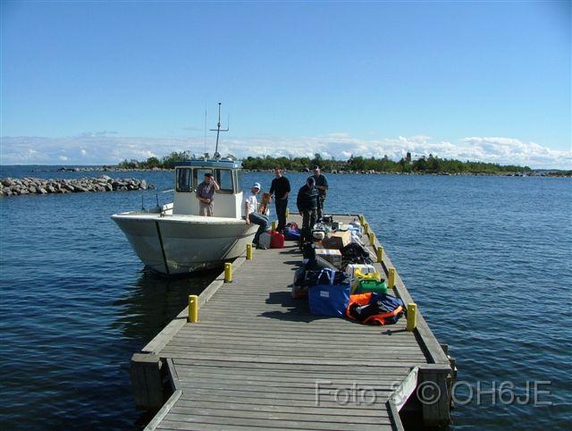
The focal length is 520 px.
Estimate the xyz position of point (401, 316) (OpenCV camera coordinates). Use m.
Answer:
(2.01, 1.75, 9.03)

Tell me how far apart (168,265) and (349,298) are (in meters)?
7.05

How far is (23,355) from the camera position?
9977mm

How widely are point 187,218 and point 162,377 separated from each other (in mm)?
7225

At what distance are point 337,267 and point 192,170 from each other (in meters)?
6.69

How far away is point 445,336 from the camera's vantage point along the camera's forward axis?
11.5 m

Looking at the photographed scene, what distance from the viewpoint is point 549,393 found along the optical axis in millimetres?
8961

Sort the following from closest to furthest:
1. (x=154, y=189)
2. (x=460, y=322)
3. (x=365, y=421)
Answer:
(x=365, y=421), (x=460, y=322), (x=154, y=189)

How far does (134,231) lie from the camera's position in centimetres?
1408

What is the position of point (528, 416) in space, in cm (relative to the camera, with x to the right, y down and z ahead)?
(379, 314, 813)

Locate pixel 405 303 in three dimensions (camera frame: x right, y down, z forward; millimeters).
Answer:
(2217, 1635, 9664)

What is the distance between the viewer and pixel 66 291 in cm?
1458

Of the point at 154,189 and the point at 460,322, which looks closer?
the point at 460,322

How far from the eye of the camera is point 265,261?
13750mm

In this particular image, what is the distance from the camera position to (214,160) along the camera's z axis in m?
16.5

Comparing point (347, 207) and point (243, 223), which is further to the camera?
point (347, 207)

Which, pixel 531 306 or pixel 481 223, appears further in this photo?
pixel 481 223

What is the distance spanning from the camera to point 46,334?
11.1m

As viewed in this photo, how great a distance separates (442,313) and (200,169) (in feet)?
26.9

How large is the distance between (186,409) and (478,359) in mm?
6582

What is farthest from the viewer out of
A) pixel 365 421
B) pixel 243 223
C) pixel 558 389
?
pixel 243 223

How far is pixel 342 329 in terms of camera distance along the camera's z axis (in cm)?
846

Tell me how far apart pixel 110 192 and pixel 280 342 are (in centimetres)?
5414
